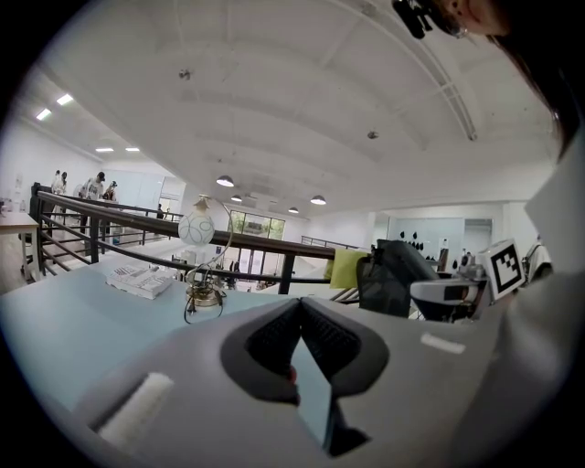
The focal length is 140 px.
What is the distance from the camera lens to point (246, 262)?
654.1 centimetres

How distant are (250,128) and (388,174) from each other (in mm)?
3733

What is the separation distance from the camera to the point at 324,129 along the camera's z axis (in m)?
2.600

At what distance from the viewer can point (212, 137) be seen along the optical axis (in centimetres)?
295.1

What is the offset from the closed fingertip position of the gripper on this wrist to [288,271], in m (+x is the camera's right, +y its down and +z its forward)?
(-0.042, 0.178, 0.693)

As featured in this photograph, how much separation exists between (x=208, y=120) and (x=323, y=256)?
3894 mm

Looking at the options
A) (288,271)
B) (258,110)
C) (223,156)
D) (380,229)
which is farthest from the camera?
(380,229)

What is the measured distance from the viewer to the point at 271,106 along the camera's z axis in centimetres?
218.1

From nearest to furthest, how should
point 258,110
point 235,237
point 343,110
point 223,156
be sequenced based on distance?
1. point 235,237
2. point 343,110
3. point 258,110
4. point 223,156

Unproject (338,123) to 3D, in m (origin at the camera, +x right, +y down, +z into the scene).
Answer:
(0.939, -2.291, 2.366)

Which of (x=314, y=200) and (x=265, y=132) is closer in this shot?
(x=265, y=132)

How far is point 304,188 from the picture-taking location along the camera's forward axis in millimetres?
5216

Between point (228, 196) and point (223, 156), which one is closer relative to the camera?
point (223, 156)

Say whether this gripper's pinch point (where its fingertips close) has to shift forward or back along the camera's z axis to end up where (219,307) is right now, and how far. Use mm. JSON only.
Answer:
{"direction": "forward", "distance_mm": 322}

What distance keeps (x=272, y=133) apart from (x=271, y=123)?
0.309 metres

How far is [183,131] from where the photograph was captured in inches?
90.36

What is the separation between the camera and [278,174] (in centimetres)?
452.0

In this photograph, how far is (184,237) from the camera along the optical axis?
388mm

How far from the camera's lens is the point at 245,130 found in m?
2.811

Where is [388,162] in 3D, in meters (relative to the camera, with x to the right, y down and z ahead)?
(2.507, -1.879, 3.004)

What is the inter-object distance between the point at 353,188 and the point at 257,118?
12.073 ft

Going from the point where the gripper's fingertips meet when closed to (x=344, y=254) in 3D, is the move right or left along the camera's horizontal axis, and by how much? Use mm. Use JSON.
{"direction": "right", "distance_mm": 329}

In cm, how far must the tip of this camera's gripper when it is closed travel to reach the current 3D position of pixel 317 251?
73.9

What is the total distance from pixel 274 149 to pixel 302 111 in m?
1.393

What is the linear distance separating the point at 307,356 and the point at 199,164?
532.4 centimetres

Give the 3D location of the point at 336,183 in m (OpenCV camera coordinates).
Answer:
(1.507, -1.737, 4.558)
